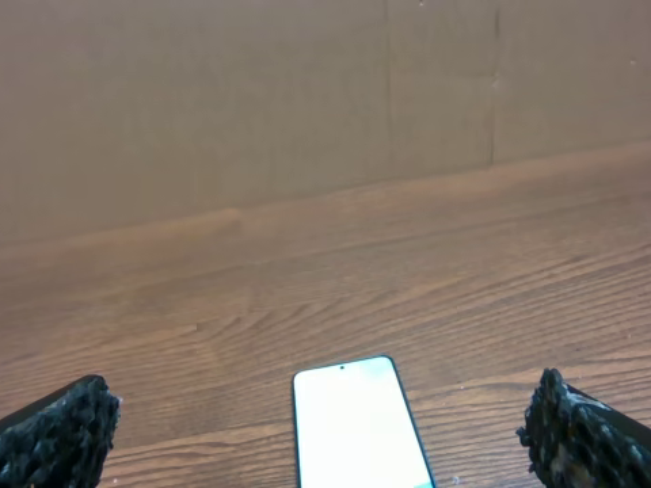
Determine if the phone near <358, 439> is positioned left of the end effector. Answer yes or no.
No.

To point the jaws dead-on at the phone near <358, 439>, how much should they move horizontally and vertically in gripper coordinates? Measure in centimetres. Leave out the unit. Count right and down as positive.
[1.9, 15.4]

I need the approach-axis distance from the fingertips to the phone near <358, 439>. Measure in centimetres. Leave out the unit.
11.9

